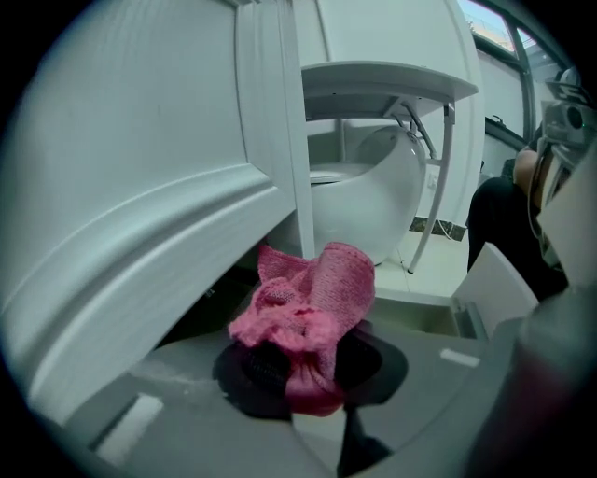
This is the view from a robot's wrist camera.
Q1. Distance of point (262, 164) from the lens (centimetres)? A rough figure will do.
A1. Point (262, 164) sits about 8 cm away.

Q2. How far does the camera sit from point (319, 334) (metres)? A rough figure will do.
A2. About 0.06 m from the camera.

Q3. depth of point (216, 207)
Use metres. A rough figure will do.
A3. Roughly 0.06 m from the viewpoint.

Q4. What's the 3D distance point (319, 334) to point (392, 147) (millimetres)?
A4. About 550 mm apart.

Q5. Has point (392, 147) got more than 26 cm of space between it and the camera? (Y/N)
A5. Y

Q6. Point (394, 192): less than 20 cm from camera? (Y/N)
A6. N

